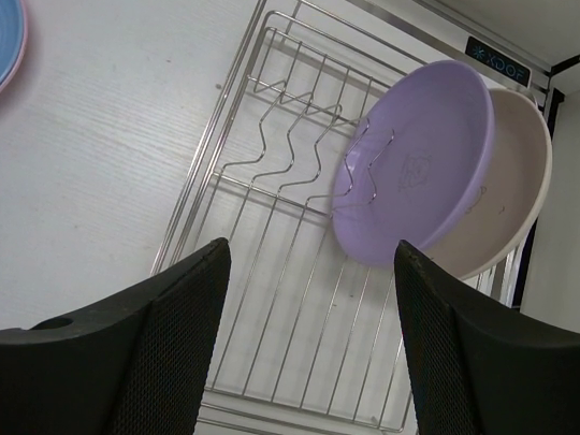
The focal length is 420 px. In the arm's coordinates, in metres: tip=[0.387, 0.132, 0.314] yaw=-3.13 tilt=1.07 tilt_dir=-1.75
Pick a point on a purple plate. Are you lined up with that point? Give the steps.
Purple plate: pixel (410, 174)
Spot straight below the gripper: (229, 261)
Error right in the picture ≈ 0.150 m
Error up in the picture ≈ 0.079 m
Picture right, in the arm's axes = (cos(yaw), sin(yaw)) = (cos(-3.13), sin(-3.13)) = (-1.000, -0.012)
Picture up, in the arm's axes = (-sin(yaw), cos(yaw)) = (0.012, -1.000)
Move = error right · picture right + error up · picture up = 0.150 · (-1.000, -0.012) + 0.079 · (0.012, -1.000) = (-0.149, -0.081) m
New position = tip + move = (0.387, 0.132) + (-0.149, -0.081) = (0.238, 0.051) m
Length of the move = √((-0.149)² + (-0.081)²) = 0.170 m
Lined up (within 0.02 m)? 0.170 ≥ 0.02, so no
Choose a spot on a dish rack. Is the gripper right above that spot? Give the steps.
Dish rack: pixel (310, 367)
Spot straight below the gripper: (229, 261)
Error right in the picture ≈ 0.089 m
Error up in the picture ≈ -0.110 m
Picture right, in the arm's axes = (cos(yaw), sin(yaw)) = (cos(-3.13), sin(-3.13)) = (-1.000, -0.012)
Picture up, in the arm's axes = (-sin(yaw), cos(yaw)) = (0.012, -1.000)
Move = error right · picture right + error up · picture up = 0.089 · (-1.000, -0.012) + (-0.110) · (0.012, -1.000) = (-0.090, 0.109) m
New position = tip + move = (0.387, 0.132) + (-0.090, 0.109) = (0.297, 0.241) m
Length of the move = √((-0.090)² + 0.109²) = 0.141 m
Lined up (within 0.02 m)? 0.141 ≥ 0.02, so no
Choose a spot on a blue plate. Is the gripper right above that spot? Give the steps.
Blue plate: pixel (4, 25)
Spot straight below the gripper: (229, 261)
Error right in the picture ≈ -0.210 m
Error up in the picture ≈ 0.209 m
Picture right, in the arm's axes = (cos(yaw), sin(yaw)) = (cos(-3.13), sin(-3.13)) = (-1.000, -0.012)
Picture up, in the arm's axes = (-sin(yaw), cos(yaw)) = (0.012, -1.000)
Move = error right · picture right + error up · picture up = -0.210 · (-1.000, -0.012) + 0.209 · (0.012, -1.000) = (0.213, -0.206) m
New position = tip + move = (0.387, 0.132) + (0.213, -0.206) = (0.600, -0.074) m
Length of the move = √(0.213² + (-0.206)²) = 0.296 m
Lined up (within 0.02 m)? 0.296 ≥ 0.02, so no
